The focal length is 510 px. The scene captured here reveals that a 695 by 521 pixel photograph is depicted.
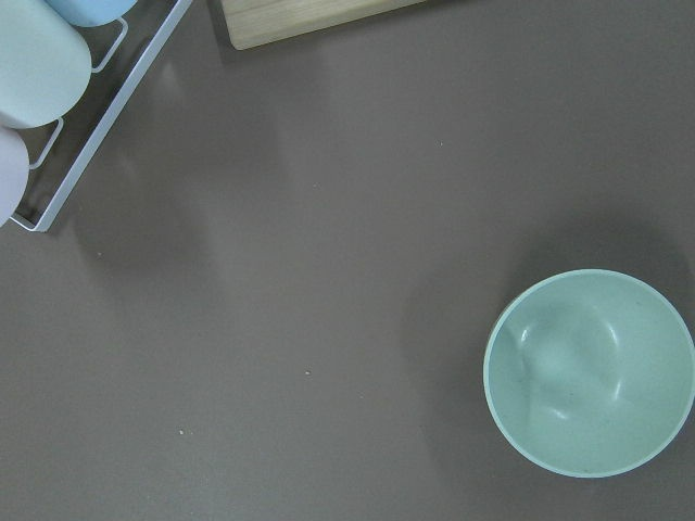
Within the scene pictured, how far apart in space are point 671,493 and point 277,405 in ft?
1.010

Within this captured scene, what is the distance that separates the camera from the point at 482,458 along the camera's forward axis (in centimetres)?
38.3

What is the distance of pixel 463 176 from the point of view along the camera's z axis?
0.376 m

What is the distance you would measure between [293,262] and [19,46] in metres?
0.211

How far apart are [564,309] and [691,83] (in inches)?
7.43

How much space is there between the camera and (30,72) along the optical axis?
275mm

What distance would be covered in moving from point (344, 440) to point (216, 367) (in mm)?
113

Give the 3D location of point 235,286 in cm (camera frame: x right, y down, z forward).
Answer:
(-8.6, 1.7, 38.7)

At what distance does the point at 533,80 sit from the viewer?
37.1cm

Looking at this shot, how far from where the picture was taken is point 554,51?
0.369m

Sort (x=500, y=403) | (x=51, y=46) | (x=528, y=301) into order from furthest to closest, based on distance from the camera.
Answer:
(x=528, y=301)
(x=500, y=403)
(x=51, y=46)

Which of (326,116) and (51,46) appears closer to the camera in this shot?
(51,46)

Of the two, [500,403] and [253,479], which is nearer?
[500,403]

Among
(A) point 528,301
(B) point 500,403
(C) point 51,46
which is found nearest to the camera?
(C) point 51,46

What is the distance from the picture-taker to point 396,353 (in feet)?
1.255

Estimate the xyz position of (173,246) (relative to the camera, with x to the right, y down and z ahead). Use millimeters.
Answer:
(-134, -13, 388)

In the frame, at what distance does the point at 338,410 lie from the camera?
0.386 meters

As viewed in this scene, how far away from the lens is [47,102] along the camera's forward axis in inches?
11.45

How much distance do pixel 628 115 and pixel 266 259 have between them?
0.287m

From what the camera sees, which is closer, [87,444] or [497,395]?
[497,395]

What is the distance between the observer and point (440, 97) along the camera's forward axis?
0.374 metres

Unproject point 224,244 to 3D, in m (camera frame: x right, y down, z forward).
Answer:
(-0.094, -0.014, 0.386)

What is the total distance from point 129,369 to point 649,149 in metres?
0.425
